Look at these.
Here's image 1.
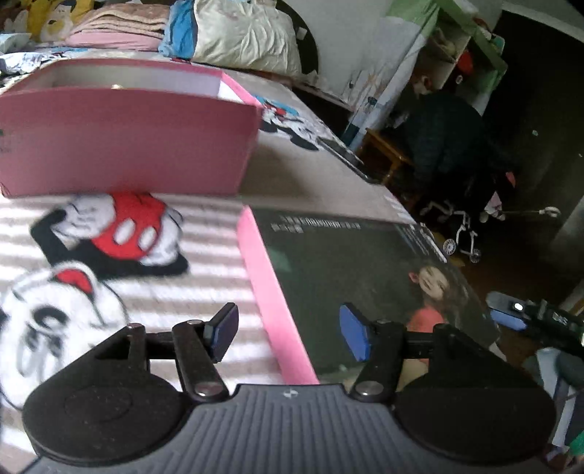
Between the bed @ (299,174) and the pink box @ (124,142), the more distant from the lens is the bed.
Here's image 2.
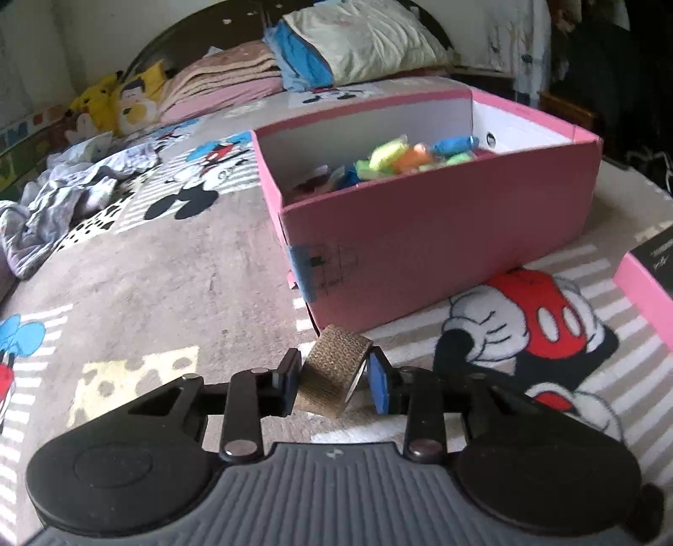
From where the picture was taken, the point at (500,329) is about 0.193 m away.
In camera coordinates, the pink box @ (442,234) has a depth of 0.180 m.
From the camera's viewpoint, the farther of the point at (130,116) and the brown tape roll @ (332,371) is the point at (130,116).
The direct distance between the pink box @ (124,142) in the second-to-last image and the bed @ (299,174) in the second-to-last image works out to 0.267 m.
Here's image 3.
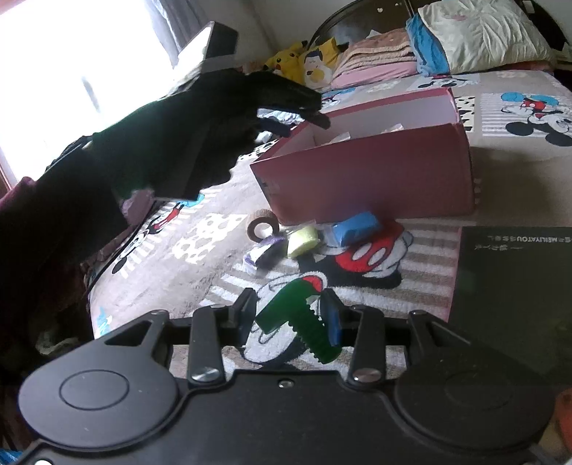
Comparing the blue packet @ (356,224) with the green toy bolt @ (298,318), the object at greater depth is the blue packet.
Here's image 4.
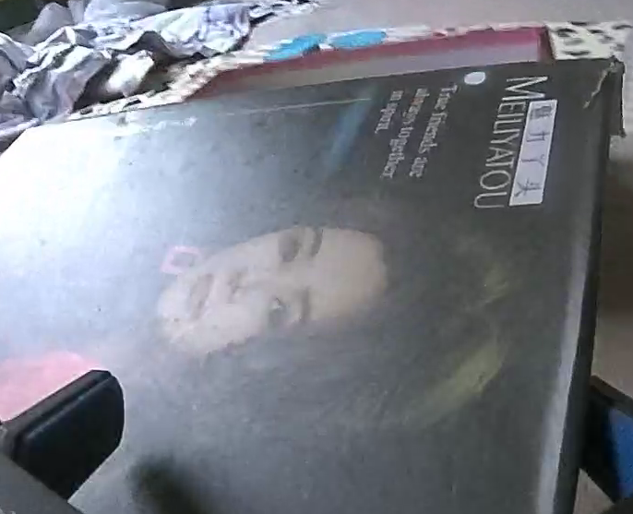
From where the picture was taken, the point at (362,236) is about 0.168 m away.
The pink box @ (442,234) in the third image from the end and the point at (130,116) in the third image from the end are 1.661 m apart.
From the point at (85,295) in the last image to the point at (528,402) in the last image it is 0.123 m.
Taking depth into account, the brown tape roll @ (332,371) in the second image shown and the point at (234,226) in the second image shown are 0.261 m apart.
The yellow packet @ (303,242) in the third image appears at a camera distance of 0.324 m.
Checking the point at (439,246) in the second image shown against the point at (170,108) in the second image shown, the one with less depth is the point at (439,246) in the second image shown.
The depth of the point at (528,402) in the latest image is 0.120 m.
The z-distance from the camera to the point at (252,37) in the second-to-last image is 1.777 m.
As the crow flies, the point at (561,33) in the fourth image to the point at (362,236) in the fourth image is 0.693 m.
